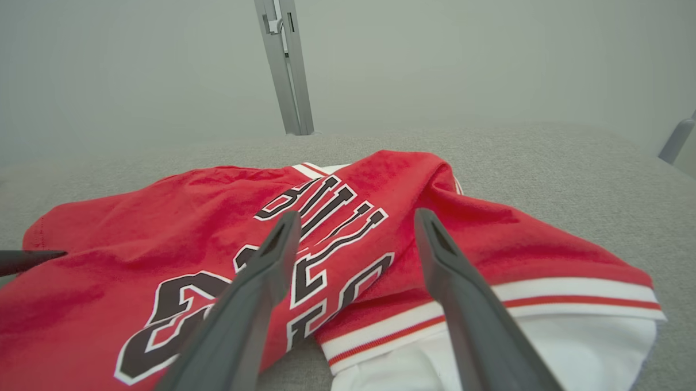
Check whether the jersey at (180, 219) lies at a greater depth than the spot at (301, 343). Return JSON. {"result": true}
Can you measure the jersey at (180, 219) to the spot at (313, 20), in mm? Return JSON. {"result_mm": 520}
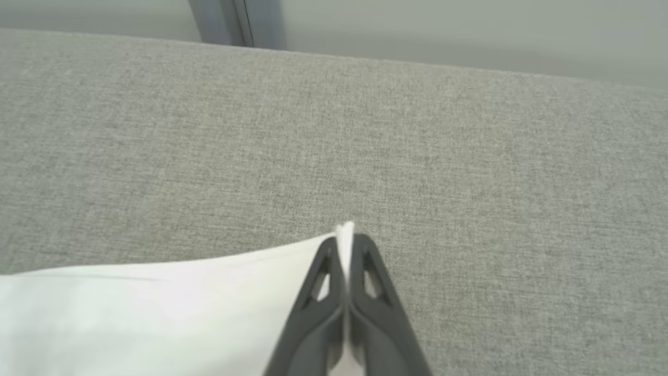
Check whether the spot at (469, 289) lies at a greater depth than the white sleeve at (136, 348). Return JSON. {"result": true}
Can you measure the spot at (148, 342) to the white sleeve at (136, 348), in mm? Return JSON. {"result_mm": 4}
